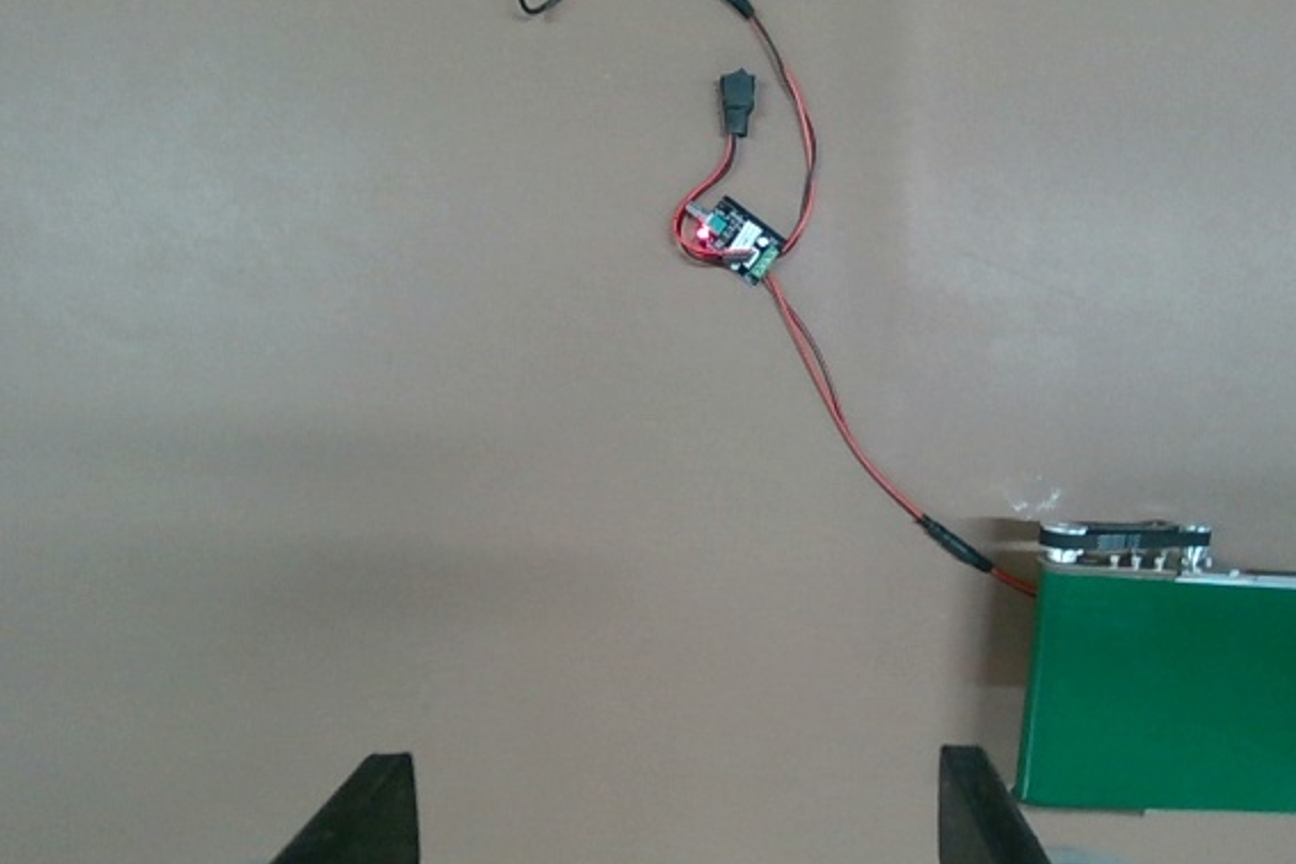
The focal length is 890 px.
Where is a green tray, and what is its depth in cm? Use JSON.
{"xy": [1180, 689], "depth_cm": 54.4}
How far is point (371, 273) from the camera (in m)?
0.552
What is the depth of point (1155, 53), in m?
0.565
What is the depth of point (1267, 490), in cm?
60.4
